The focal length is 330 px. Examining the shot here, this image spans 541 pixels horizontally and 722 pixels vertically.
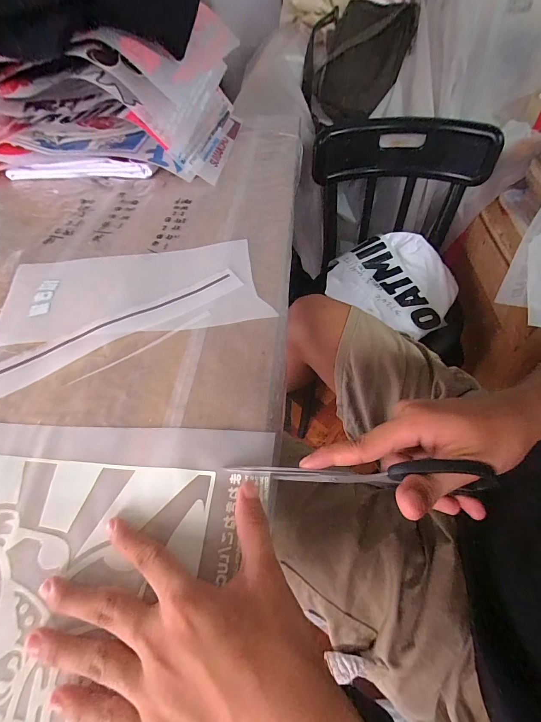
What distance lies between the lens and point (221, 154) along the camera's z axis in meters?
0.582

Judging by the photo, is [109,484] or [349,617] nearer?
[109,484]

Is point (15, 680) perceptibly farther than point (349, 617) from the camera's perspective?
No

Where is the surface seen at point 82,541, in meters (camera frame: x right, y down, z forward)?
(-0.134, 0.128, 0.235)

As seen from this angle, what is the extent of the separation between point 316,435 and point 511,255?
72.1 centimetres

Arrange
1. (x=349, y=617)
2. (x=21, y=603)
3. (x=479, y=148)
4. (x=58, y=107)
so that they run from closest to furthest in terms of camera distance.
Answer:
(x=21, y=603) → (x=349, y=617) → (x=58, y=107) → (x=479, y=148)

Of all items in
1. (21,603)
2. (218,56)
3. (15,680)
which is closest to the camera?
(15,680)

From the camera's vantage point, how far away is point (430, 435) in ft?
0.719

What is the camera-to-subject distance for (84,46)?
41.8 centimetres

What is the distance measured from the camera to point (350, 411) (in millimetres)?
499

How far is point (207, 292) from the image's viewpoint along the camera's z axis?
0.379 meters

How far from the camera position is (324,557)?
30.8cm

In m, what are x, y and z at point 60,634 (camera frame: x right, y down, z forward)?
(-0.126, 0.165, 0.199)

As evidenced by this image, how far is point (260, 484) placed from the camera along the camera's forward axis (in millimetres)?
249

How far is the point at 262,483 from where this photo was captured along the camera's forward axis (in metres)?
0.249

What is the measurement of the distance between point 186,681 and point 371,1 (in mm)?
1260

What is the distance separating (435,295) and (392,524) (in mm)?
659

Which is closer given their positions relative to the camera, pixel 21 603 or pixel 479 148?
pixel 21 603

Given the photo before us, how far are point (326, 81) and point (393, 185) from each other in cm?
29.9

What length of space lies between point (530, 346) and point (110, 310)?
69.9 centimetres

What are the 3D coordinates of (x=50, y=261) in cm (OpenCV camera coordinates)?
(-28.1, -12.7, 42.5)

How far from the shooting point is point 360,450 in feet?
0.757

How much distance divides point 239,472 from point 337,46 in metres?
1.021
